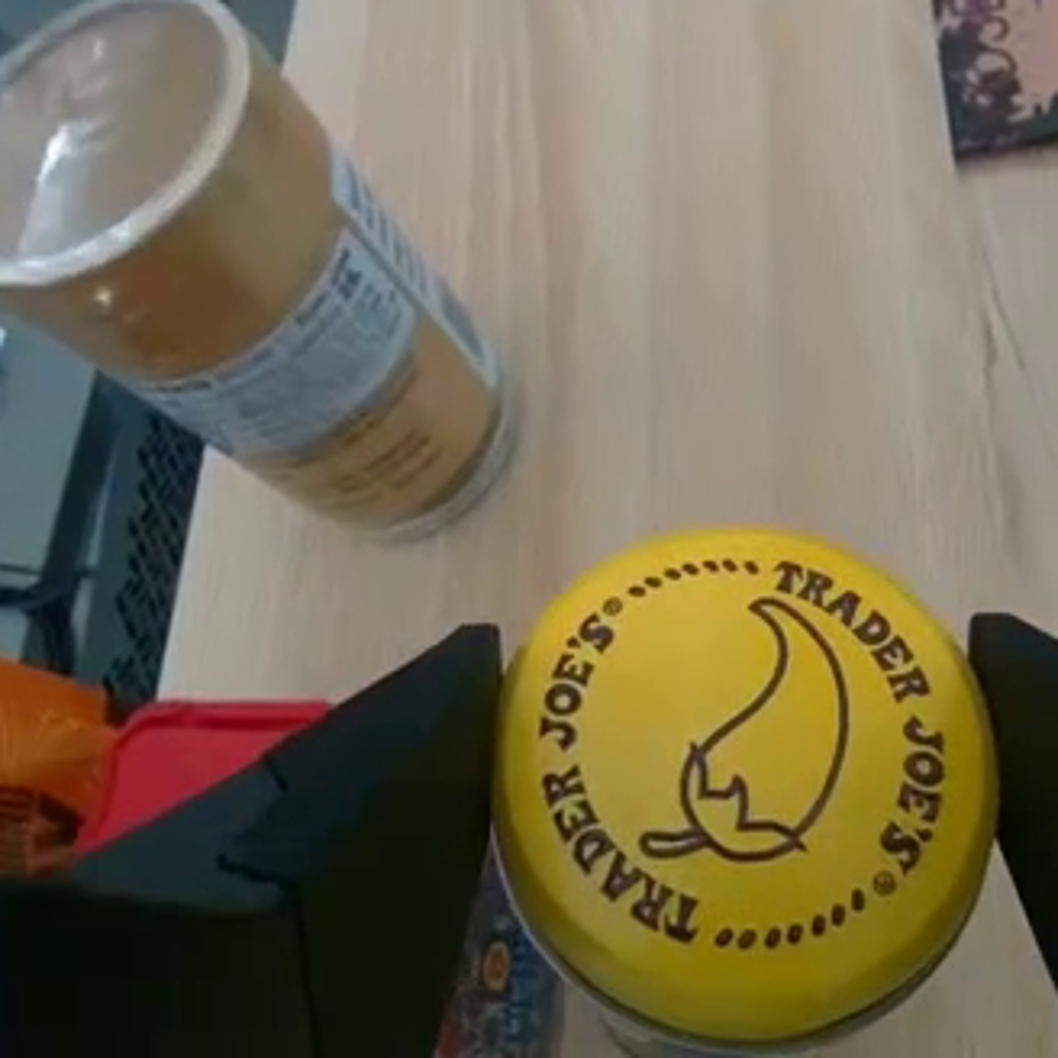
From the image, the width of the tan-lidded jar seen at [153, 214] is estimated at 52 millimeters.
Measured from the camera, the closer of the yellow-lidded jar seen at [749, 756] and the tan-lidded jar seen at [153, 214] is the yellow-lidded jar.
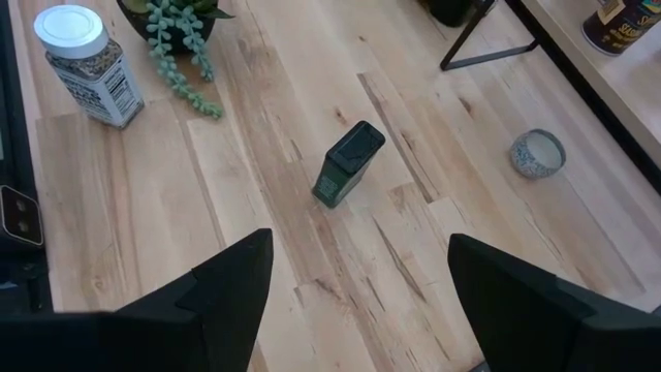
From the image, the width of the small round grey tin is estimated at 61 millimeters.
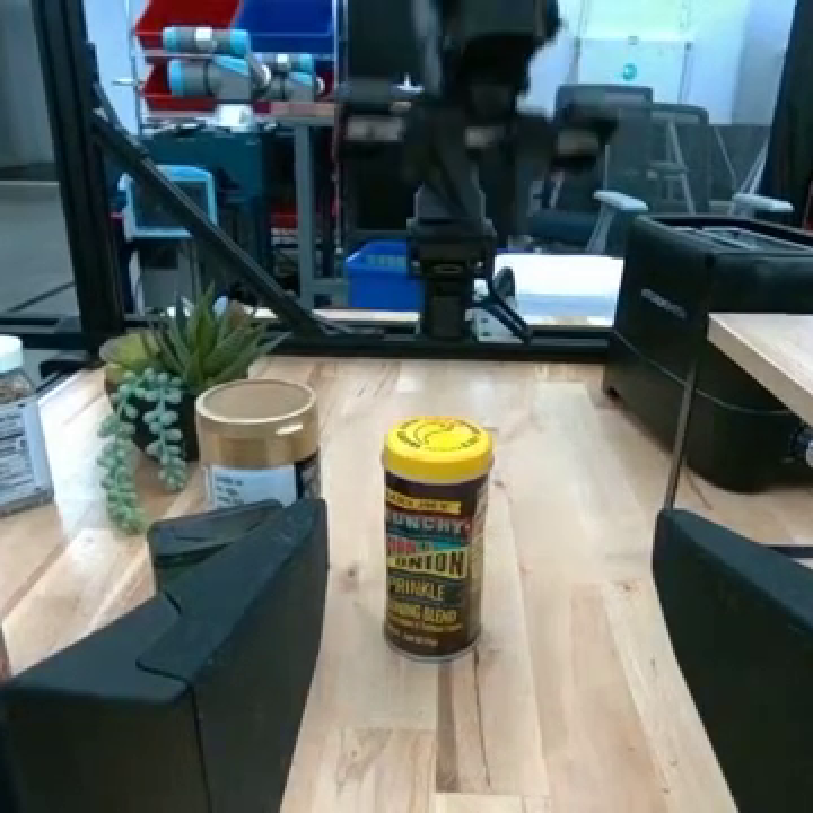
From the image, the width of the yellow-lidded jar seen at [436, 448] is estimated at 43 millimeters.
